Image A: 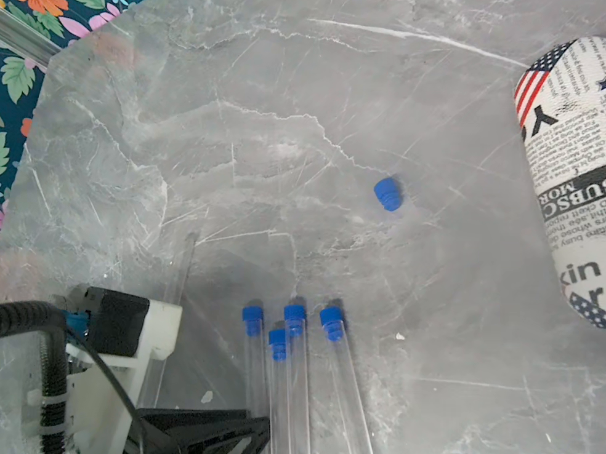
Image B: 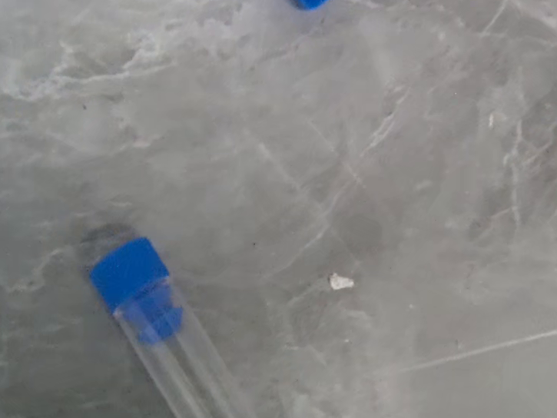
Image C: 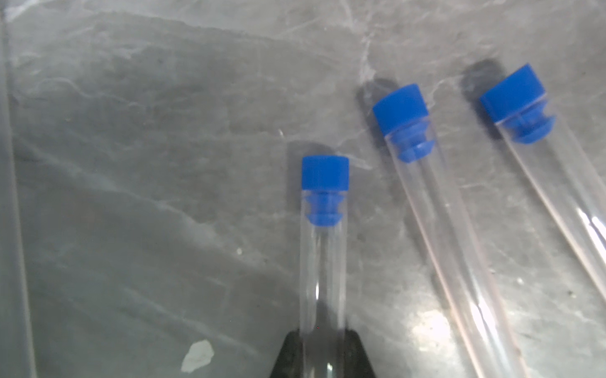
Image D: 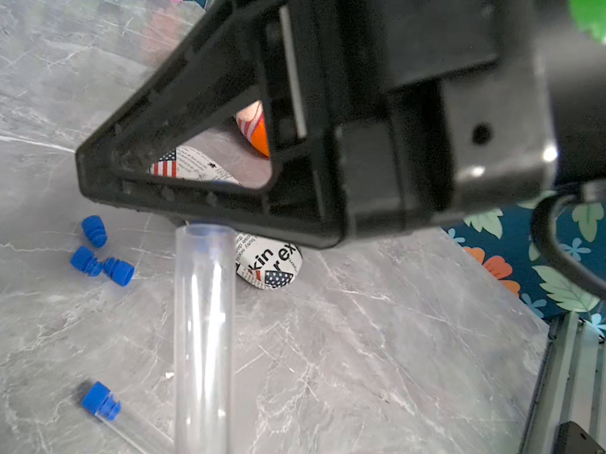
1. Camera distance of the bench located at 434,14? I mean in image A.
Around 33.8 cm.
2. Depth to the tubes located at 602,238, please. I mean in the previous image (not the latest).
Around 8.2 cm.
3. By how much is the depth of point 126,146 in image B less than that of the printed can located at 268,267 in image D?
17.9 cm.
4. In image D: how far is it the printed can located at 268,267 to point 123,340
Around 12.5 cm.
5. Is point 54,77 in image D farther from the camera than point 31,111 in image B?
Yes.
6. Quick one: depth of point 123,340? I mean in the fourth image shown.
Around 23.6 cm.
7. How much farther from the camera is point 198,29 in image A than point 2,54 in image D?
19.3 cm.
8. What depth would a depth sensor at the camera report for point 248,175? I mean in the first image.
Around 40.5 cm.
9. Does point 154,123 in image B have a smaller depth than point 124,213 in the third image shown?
No.
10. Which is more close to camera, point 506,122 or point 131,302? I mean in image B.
Point 131,302.
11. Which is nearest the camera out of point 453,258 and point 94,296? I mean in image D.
Point 94,296.
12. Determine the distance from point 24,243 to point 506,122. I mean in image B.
Around 13.1 cm.
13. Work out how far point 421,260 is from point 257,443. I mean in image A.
Around 16.3 cm.
